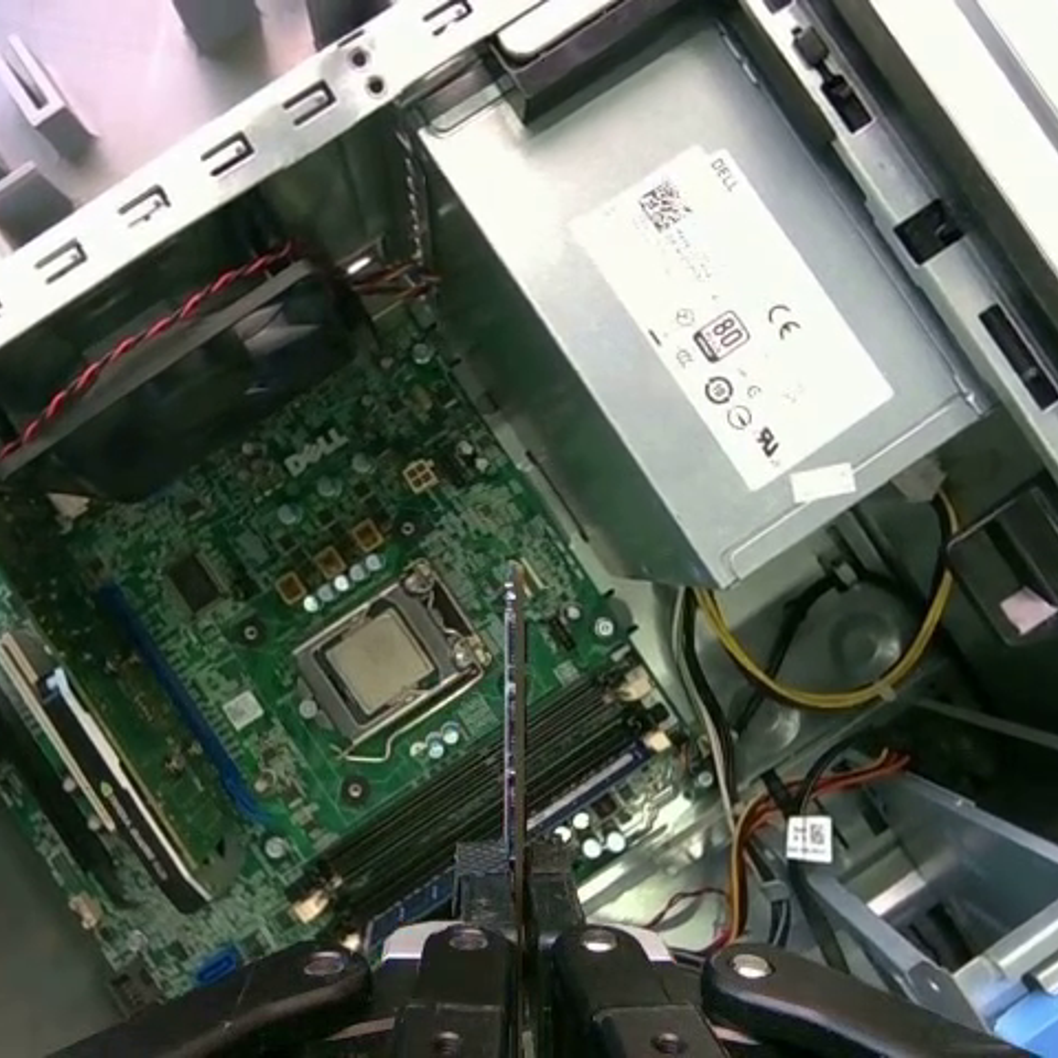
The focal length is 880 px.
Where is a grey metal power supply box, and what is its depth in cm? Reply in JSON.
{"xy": [688, 307], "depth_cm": 21.1}
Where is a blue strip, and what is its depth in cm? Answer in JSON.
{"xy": [115, 600], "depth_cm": 34.4}
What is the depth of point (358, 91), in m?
0.198
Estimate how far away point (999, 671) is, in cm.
31.4
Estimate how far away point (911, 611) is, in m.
0.357
